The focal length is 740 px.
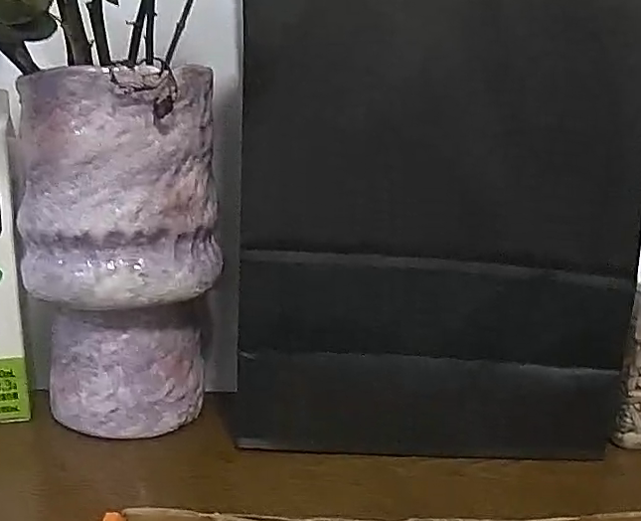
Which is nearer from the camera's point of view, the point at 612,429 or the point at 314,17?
the point at 314,17

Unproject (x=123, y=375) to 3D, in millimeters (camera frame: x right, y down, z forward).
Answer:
(-125, 72, 458)

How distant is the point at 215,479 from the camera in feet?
1.40

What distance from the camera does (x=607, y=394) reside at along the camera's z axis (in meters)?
0.46

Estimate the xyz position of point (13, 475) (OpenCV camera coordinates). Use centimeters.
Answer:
(-18.7, 12.8, 41.2)

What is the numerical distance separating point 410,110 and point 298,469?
0.749 feet

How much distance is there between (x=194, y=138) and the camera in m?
0.45

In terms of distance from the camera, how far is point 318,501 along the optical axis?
0.41m

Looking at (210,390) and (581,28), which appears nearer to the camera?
(581,28)

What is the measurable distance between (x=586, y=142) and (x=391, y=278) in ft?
0.49

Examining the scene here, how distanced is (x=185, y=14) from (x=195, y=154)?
0.13 m

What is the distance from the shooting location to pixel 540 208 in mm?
444

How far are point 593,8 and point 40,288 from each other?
1.257 feet

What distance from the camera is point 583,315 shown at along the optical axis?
45.5 cm

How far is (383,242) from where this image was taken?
0.45 metres

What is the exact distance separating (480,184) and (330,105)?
0.10 meters

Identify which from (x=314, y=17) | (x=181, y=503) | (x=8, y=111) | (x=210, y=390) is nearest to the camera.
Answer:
(x=181, y=503)

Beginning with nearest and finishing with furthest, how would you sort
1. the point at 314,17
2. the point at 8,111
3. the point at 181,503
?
the point at 181,503
the point at 314,17
the point at 8,111

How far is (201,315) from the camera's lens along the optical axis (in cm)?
49.2

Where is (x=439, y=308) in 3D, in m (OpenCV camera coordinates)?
(0.074, 0.028, 0.456)

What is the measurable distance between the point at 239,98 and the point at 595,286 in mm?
271

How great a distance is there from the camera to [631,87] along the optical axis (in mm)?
423

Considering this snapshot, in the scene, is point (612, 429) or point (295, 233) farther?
point (612, 429)
